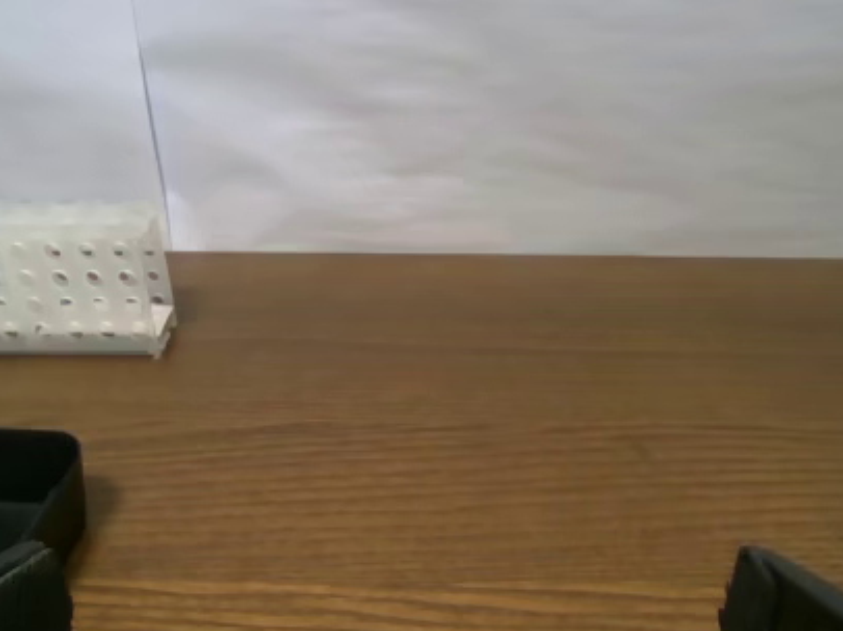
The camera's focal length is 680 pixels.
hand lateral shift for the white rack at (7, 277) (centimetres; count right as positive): -26
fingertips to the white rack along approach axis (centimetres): 35
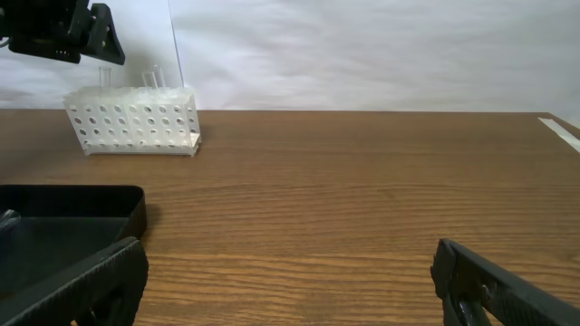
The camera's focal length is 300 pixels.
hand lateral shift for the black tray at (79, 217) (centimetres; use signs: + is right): -25
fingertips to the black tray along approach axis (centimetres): 20
